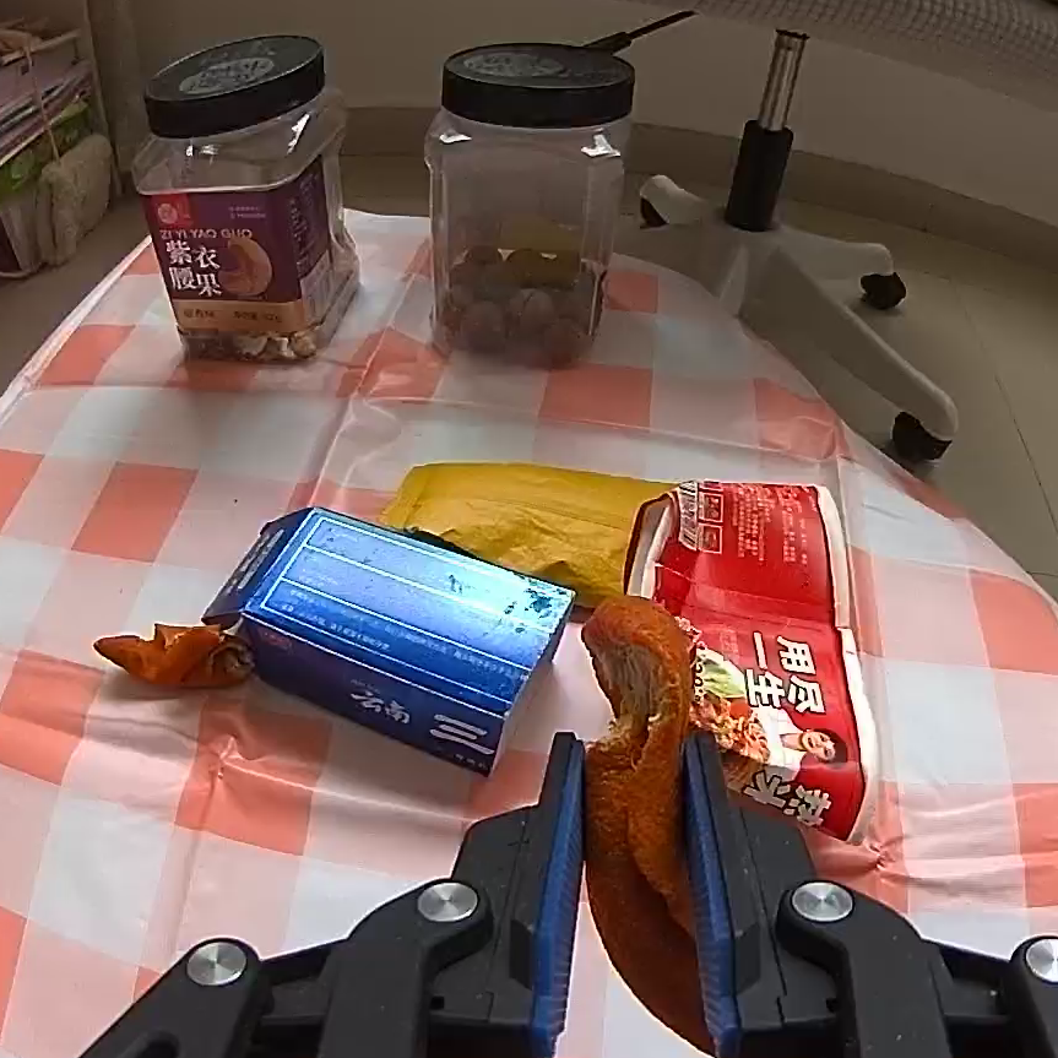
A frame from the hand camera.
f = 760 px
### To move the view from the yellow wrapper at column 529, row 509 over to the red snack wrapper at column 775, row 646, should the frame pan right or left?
right

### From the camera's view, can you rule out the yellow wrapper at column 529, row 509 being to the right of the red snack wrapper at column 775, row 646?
yes

